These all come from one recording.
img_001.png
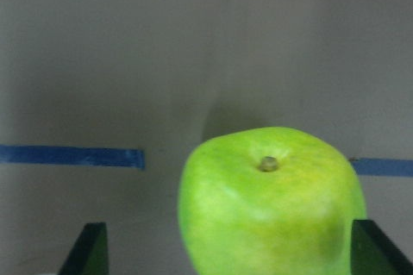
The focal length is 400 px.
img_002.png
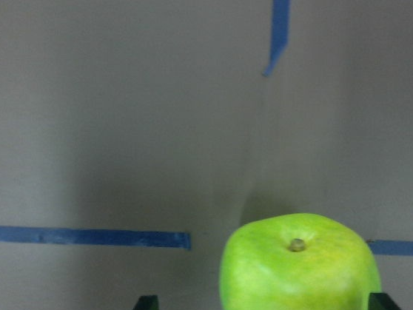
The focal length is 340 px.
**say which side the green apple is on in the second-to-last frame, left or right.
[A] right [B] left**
A

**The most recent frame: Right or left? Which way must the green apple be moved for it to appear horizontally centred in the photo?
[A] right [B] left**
B

